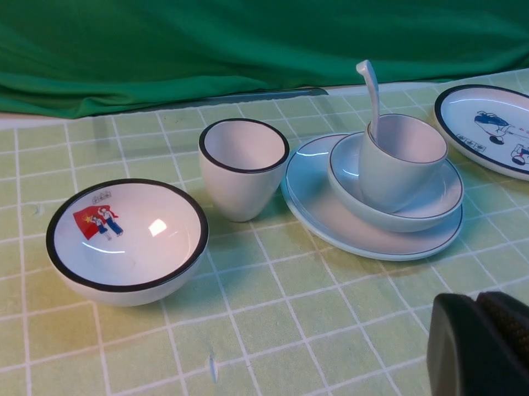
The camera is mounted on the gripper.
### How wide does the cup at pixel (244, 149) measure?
Approx. 6.8 cm

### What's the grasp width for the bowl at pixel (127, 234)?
Approx. 11.0 cm

